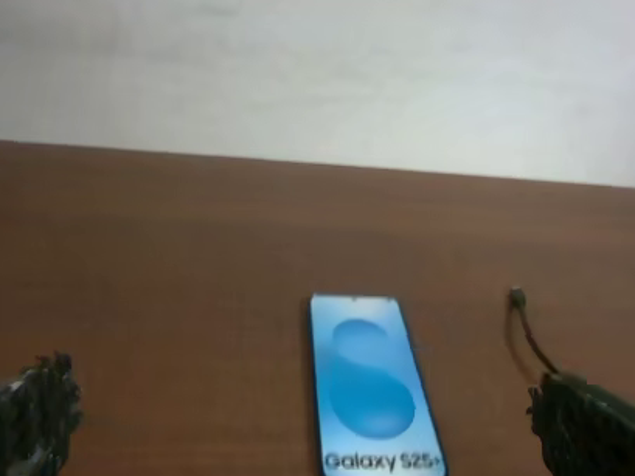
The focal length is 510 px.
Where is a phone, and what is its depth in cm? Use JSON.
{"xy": [381, 444], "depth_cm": 30.1}
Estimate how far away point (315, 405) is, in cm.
32.7
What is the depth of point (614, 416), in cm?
7.8
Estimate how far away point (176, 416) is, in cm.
31.1
